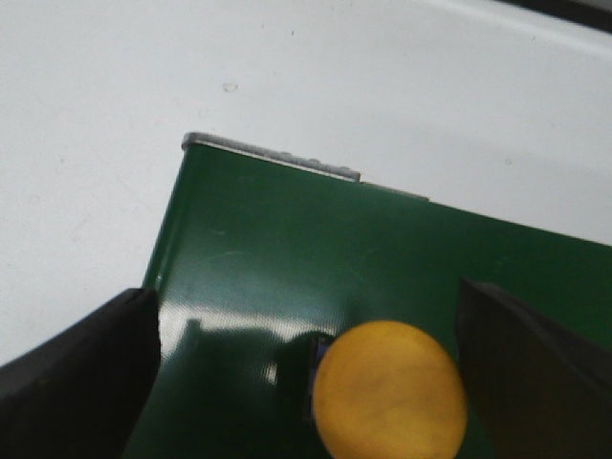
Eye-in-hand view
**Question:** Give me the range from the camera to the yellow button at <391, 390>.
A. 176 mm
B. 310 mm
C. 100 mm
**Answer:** C

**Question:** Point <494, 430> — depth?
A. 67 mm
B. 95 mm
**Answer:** B

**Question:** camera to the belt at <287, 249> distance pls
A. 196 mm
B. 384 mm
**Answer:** A

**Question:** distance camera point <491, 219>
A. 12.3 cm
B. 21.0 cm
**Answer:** B

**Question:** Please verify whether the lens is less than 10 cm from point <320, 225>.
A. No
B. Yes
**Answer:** A

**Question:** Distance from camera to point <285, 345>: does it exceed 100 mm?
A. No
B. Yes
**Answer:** B

